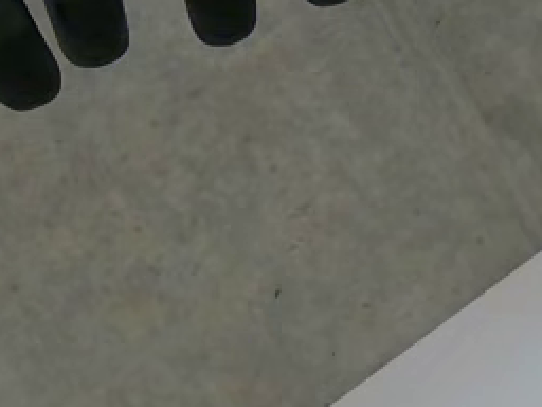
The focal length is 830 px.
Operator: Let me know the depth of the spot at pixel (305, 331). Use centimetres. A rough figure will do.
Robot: ~66 centimeters
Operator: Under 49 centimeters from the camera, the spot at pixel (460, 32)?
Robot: No
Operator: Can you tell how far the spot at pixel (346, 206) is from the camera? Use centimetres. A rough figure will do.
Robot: ~67 centimeters
